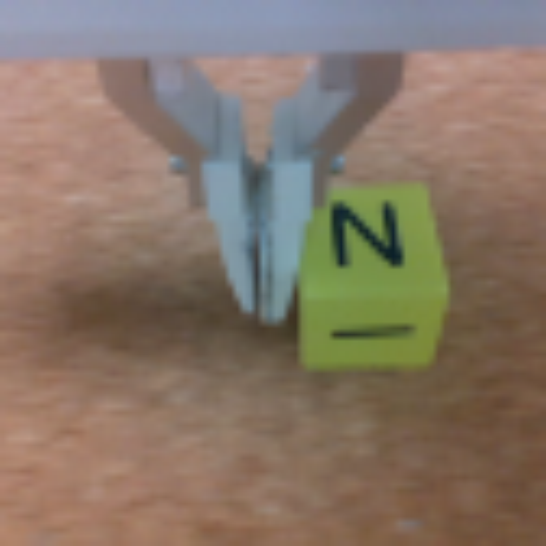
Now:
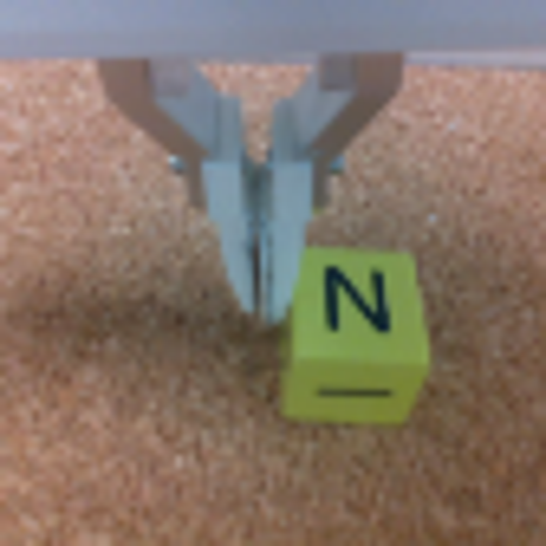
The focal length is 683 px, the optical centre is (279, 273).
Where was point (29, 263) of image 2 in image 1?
[485, 196]
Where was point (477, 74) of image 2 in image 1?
out of view
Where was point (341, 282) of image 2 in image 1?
moved
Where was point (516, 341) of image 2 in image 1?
out of view
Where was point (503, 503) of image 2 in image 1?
out of view
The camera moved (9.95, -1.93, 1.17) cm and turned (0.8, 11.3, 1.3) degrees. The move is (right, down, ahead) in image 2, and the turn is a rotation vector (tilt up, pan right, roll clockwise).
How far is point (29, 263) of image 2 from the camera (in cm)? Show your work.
Match in image 1: (485, 196)
Lens distortion: small
With the camera's turn undone = (485, 196) rotated by (-0.8, -11.3, -1.3) degrees = (343, 205)
Disparity in x = 343 - 29 = 314 px
Pixels from centre = 343 - 279 = 64 px
Depth = (focal length * move right - pixels from centre * move ahead) / disparity = (683 * 9.95 - 64 * 1.17) / 314 = (6795.85 - 74.88) / 314 = 6720.97 / 314 = 21.4 cm
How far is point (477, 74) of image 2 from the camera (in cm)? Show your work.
Match in image 1: out of view, so can't triangulate
Depth: about 29.6 cm
